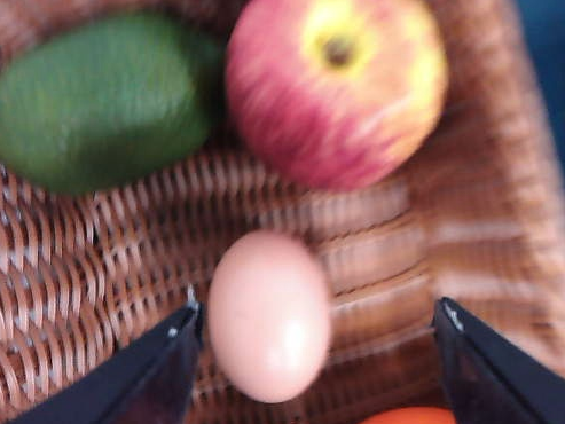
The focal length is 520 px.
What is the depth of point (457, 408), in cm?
11.2
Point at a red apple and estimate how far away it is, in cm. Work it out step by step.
Position in the image: (336, 73)
Edges: (226, 75), (446, 75)
Size in the image = 446 - 226 = 220 px
Physical size ≈ 6.7 cm
Distance = focal length · physical size / size in the image = 520 · 6.7 / 220 = 15.8 cm
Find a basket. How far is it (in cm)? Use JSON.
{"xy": [59, 280], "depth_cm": 19.2}
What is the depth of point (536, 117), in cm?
22.7
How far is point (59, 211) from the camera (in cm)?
19.9
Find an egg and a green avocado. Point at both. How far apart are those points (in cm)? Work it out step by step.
Egg: pixel (269, 331), depth ≈ 17.4 cm
Green avocado: pixel (117, 99), depth ≈ 16.2 cm
Gap across the image ≈ 8.8 cm
Depth gap = 17.4 - 16.2 = 1.2 cm
Distance = √(gap across the image² + depth gap²) = √(8.8² + 1.2²) = 8.9 cm
